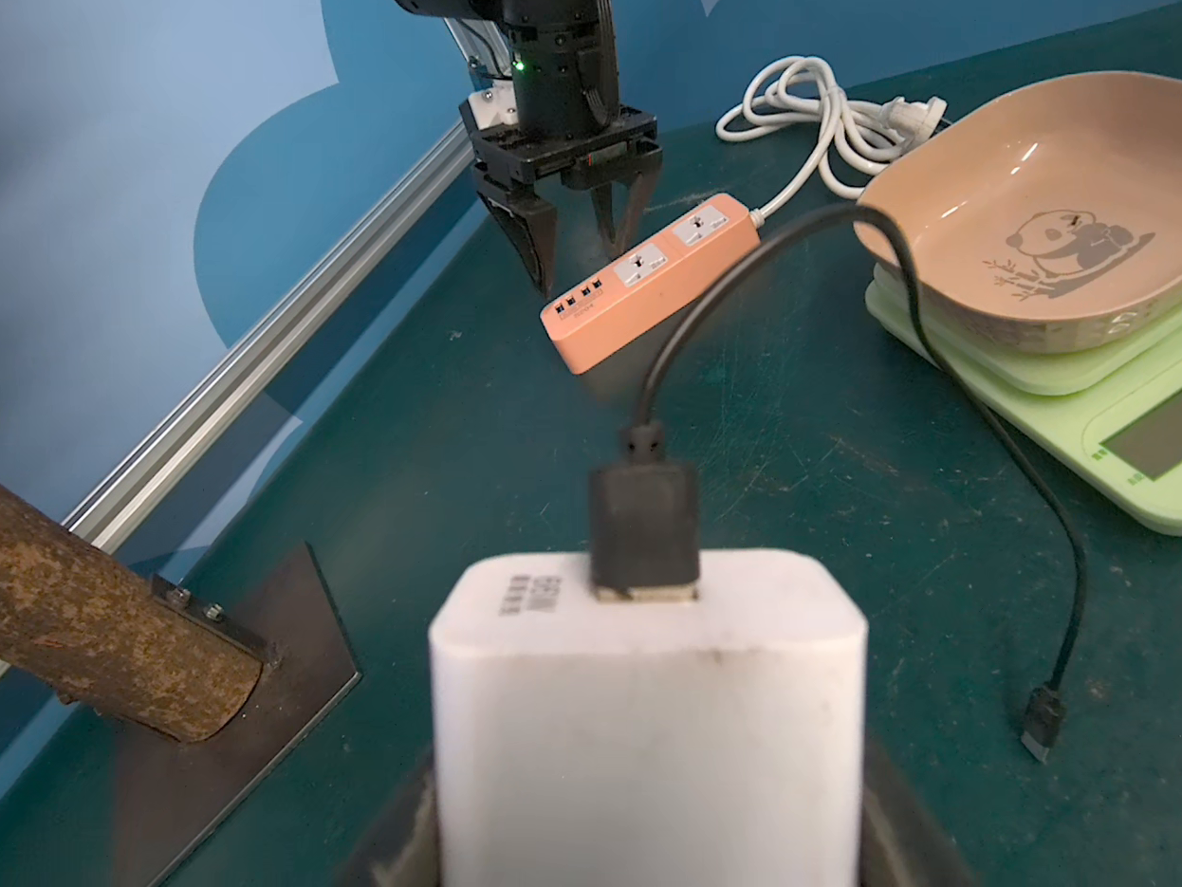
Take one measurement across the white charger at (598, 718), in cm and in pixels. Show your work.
True span ≈ 4.4 cm
Edge pixels: (434, 718), (863, 718)
Span in pixels = 863 − 434 = 429 px
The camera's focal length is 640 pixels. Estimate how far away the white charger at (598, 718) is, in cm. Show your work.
Distance = focal length × true span ÷ span in pixels = 640 × 4.4 ÷ 429 = 6.6 cm
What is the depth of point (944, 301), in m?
0.249
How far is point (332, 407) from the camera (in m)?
0.538
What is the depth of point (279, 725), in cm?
32.8
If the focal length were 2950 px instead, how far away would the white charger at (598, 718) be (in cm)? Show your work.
Distance = focal length × true span ÷ span in pixels = 2950 × 4.4 ÷ 429 = 30.3 cm
